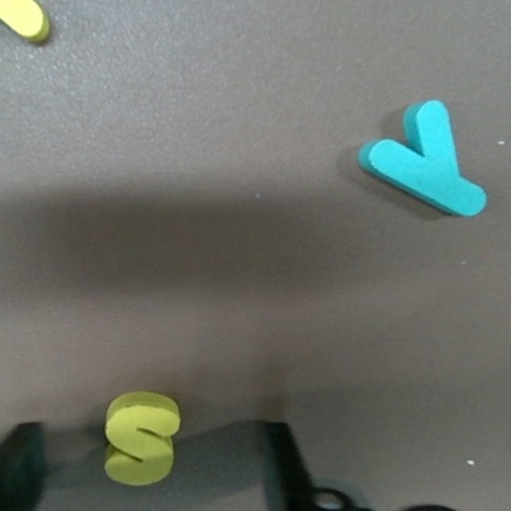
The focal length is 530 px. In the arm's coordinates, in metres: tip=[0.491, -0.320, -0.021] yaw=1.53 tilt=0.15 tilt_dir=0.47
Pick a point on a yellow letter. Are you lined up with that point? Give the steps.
Yellow letter: pixel (143, 423)
Where the gripper would land: (152, 446)
Gap right in the picture ≈ -0.002 m
Gap up in the picture ≈ 0.018 m
Picture right, in the arm's axes = (cos(yaw), sin(yaw)) = (cos(1.53), sin(1.53)) = (0.041, 0.999)
Picture up, in the arm's axes = (-sin(yaw), cos(yaw)) = (-0.999, 0.041)
Move = gap right × picture right + gap up × picture up = -0.002 × (0.041, 0.999) + 0.018 × (-0.999, 0.041) = (-0.018, -0.001) m
Goal = tip + move = (0.491, -0.320) + (-0.018, -0.001) = (0.473, -0.321) m
Distance to move = √((-0.018)² + (-0.001)²) = 0.018 m
Lined up (within 0.02 m)? 0.018 < 0.02, so yes
